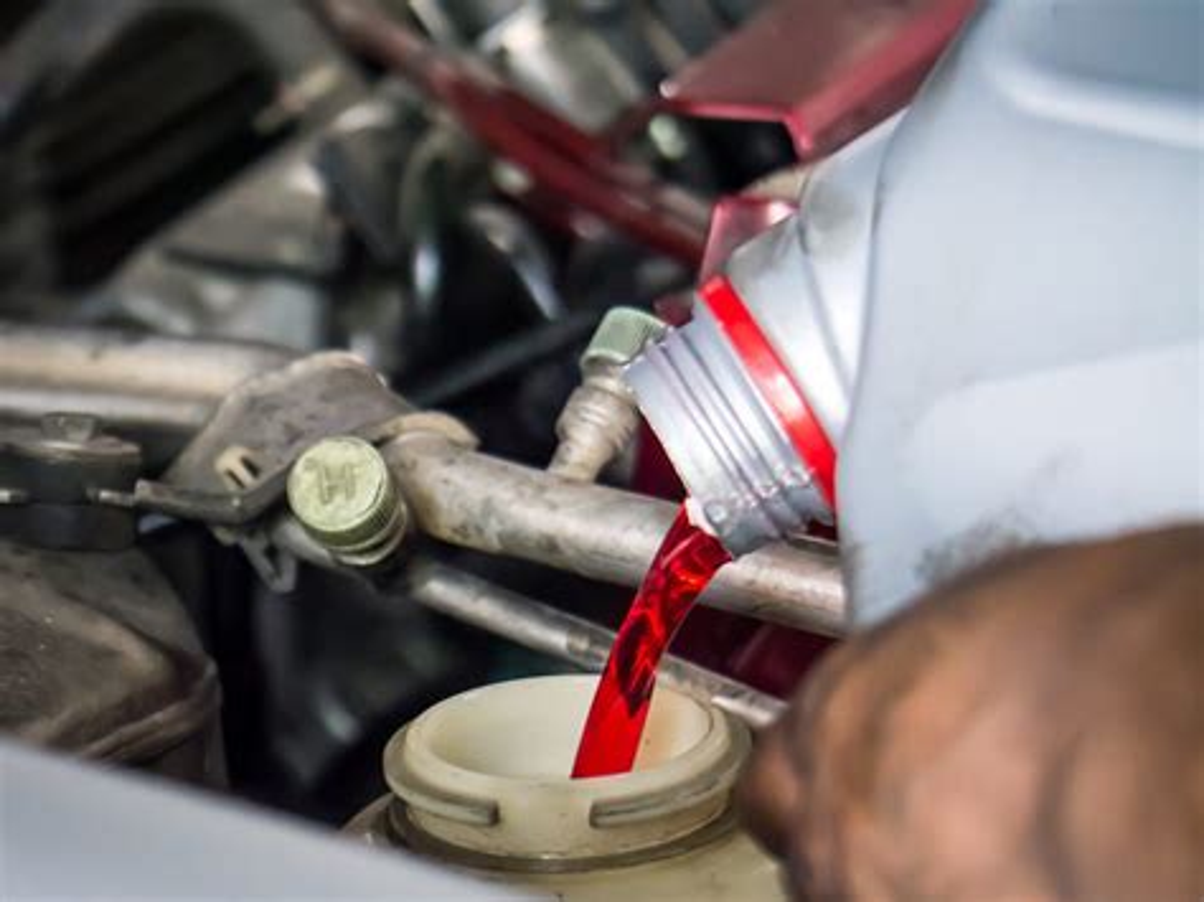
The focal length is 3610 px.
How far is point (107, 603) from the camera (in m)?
0.713
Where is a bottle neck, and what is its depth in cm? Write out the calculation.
Pixel: (727, 433)
Opposite edges: (671, 331), (786, 537)
Apparent size = √((786 - 671)² + (537 - 331)²) = 236 px
Real size ≈ 3.7 cm
Depth = focal length · real size / apparent size = 3610 · 3.7 / 236 = 56.6 cm
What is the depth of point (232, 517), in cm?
71.4
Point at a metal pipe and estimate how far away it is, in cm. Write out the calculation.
Pixel: (598, 529)
Opposite edges: (389, 463), (842, 605)
Apparent size = √((842 - 389)² + (605 - 463)²) = 475 px
Real size ≈ 8.9 cm
Depth = focal length · real size / apparent size = 3610 · 8.9 / 475 = 67.6 cm
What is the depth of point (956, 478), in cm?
53.9
